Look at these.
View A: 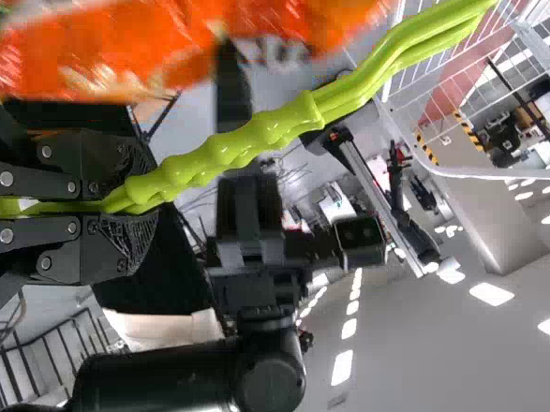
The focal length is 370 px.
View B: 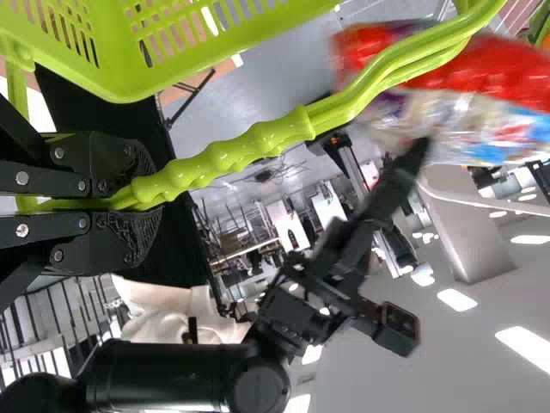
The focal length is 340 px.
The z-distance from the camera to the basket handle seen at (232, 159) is 158 millimetres.
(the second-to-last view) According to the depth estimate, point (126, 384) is 329 millimetres from the camera.
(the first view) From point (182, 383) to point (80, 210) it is 236 millimetres.
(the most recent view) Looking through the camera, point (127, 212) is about 186 millimetres away.
